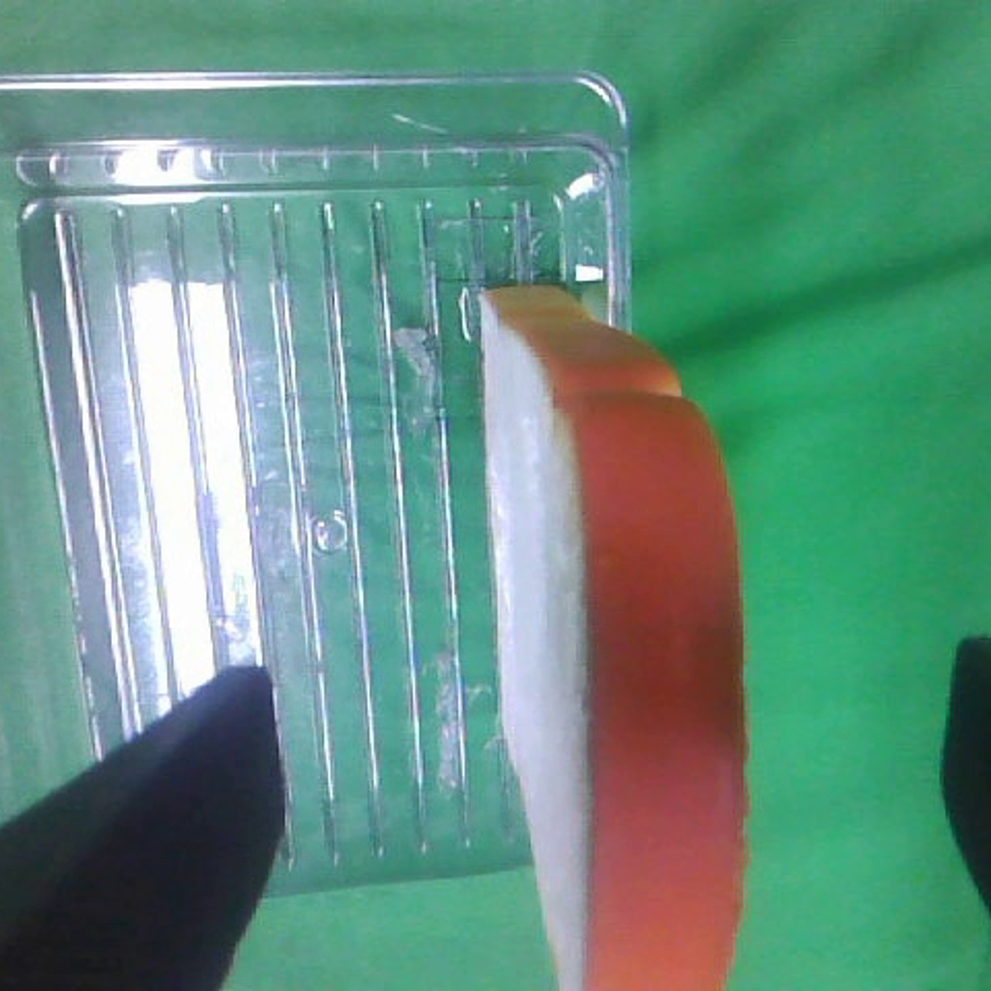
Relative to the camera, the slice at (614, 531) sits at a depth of 117 millimetres.
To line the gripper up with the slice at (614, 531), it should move 2 millimetres right and 23 millimetres up.
